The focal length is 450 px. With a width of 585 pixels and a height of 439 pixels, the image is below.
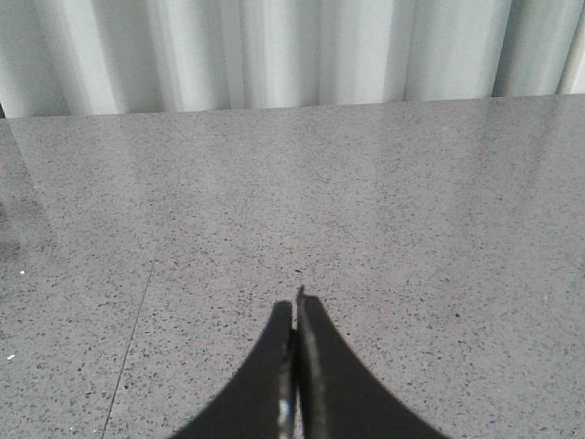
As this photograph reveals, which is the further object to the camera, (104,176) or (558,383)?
(104,176)

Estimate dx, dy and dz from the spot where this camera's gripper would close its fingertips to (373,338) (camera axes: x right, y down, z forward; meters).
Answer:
(0.056, 0.060, 0.202)

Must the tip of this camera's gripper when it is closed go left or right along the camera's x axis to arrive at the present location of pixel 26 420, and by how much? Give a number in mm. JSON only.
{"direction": "left", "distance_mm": 162}

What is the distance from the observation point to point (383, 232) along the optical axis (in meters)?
0.419

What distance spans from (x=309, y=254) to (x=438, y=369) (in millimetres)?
142

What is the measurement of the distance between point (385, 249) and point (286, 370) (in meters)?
0.328

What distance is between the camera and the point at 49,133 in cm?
61.1

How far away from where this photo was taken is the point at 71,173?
20.50 inches

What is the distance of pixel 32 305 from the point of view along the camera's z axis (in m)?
0.352

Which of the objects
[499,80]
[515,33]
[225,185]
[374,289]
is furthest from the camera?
[499,80]

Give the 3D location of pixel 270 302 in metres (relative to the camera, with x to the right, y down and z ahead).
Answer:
(-0.015, 0.072, 0.348)

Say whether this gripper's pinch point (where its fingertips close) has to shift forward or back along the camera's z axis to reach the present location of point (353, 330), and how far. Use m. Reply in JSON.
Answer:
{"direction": "forward", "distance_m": 0.208}

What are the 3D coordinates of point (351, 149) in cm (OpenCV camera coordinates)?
(7.7, -7.3, 55.7)

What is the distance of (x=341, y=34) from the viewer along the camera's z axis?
636 millimetres

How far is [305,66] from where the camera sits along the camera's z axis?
65.5 cm

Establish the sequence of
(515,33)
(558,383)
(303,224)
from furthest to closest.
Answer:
1. (515,33)
2. (303,224)
3. (558,383)

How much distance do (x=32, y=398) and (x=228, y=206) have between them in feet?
0.767

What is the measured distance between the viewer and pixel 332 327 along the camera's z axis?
0.316 feet

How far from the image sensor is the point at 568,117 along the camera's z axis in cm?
62.1

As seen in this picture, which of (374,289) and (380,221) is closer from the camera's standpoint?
(374,289)

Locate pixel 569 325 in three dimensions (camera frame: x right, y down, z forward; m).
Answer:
(0.201, 0.083, 0.326)

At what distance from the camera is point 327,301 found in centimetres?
34.8

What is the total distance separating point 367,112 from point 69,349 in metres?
0.490

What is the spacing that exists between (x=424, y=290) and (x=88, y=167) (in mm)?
401

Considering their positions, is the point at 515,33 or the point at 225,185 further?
the point at 515,33

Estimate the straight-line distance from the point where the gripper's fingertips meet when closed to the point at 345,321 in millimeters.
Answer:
224

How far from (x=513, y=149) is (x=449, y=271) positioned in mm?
255
